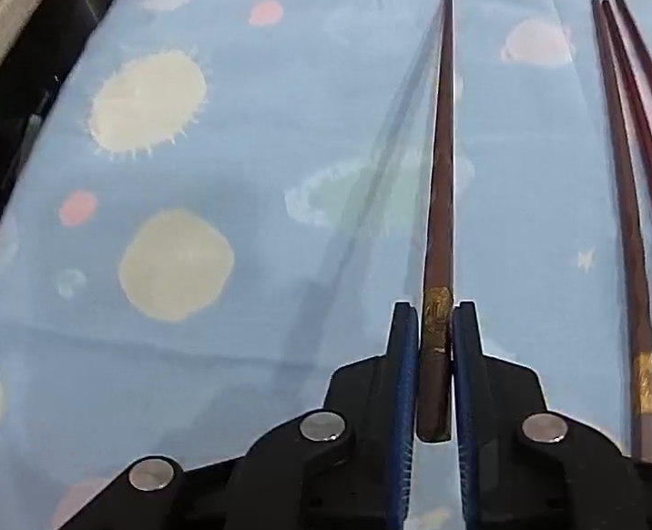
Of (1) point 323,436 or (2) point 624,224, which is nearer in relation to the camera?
(1) point 323,436

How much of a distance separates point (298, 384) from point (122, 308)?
0.248 feet

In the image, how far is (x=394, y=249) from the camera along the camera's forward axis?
0.207 metres

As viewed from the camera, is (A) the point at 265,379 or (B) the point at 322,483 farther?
(A) the point at 265,379

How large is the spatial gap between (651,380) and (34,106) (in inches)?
21.38

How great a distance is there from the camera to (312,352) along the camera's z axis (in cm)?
19.4

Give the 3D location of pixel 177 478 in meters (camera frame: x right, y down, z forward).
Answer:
(-0.022, 0.031, 0.076)

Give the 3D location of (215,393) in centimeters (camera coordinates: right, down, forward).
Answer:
(-4.0, 4.6, 19.1)

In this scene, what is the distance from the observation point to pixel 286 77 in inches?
9.91

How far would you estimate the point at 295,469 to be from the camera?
76 mm

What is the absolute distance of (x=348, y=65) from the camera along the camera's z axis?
9.89 inches

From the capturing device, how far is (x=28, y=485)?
18.1cm

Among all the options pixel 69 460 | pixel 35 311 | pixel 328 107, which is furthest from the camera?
pixel 328 107

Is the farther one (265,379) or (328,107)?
(328,107)

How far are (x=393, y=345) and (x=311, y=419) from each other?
2.9cm

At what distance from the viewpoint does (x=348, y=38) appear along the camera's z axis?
0.851 ft

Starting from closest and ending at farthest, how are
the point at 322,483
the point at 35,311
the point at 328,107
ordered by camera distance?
the point at 322,483, the point at 35,311, the point at 328,107

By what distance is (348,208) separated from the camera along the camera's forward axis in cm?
21.7

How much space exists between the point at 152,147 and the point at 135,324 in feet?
0.273

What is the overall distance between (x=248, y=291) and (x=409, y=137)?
0.093 metres

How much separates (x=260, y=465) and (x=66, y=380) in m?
0.153

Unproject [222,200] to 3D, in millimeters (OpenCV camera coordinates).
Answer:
(-42, -25, 226)

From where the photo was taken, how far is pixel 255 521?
0.221ft
